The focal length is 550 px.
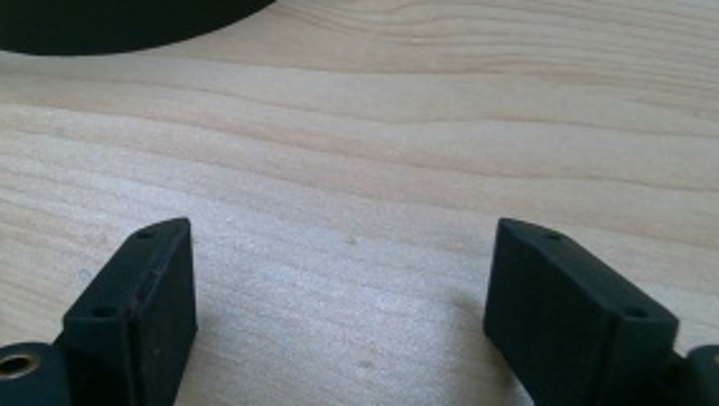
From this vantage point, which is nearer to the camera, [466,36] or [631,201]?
[631,201]

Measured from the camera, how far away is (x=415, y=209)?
12.4 cm

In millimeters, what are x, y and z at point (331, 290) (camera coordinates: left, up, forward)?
(6, -18, 111)

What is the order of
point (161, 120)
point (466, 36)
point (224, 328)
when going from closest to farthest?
1. point (224, 328)
2. point (161, 120)
3. point (466, 36)

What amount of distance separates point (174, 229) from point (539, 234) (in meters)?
0.058

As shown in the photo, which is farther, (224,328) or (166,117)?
(166,117)

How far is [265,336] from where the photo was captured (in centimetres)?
10.4

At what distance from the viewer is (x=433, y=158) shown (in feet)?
0.432

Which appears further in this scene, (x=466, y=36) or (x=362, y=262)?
(x=466, y=36)

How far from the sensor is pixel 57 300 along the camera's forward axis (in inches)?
4.03

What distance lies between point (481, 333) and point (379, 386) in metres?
0.023

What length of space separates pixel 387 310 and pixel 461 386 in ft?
0.064

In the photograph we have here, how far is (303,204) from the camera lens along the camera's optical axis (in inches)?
4.76

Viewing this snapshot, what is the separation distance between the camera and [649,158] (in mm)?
139

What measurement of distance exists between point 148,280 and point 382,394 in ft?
0.166

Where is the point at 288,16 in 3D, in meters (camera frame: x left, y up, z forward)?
(0.020, 0.051, 0.154)

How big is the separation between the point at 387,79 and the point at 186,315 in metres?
0.082

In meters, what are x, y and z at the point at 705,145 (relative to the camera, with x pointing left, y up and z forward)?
(-0.082, 0.013, 0.143)

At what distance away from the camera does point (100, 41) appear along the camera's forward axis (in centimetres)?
13.6

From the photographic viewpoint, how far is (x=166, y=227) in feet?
0.291

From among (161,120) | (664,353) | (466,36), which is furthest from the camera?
(466,36)

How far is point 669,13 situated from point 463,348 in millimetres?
121

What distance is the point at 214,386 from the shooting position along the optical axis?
0.097 meters
